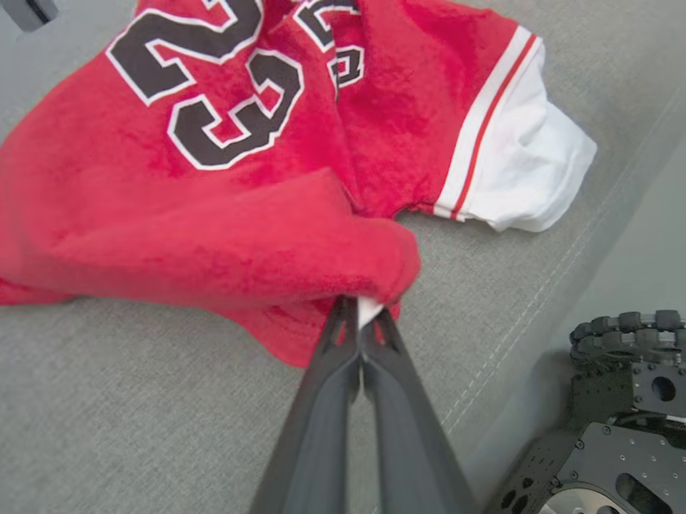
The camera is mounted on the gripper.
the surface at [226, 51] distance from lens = 19.8 cm
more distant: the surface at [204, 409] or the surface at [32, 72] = the surface at [32, 72]
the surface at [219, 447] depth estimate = 16.3 cm
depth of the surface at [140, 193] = 17.8 cm
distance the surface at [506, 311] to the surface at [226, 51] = 21.2 cm
